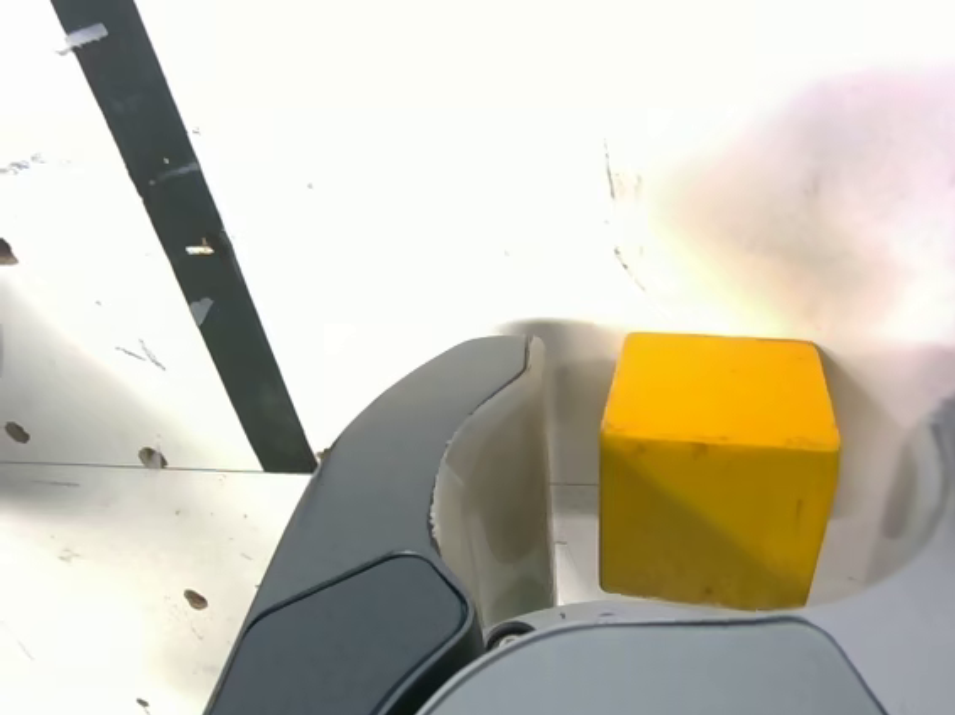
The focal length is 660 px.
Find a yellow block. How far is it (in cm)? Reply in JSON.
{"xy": [717, 434], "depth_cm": 11.1}
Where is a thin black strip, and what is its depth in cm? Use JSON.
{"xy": [122, 68], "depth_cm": 14.0}
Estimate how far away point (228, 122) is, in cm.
14.1
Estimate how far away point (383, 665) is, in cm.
6.3
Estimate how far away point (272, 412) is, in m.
0.183
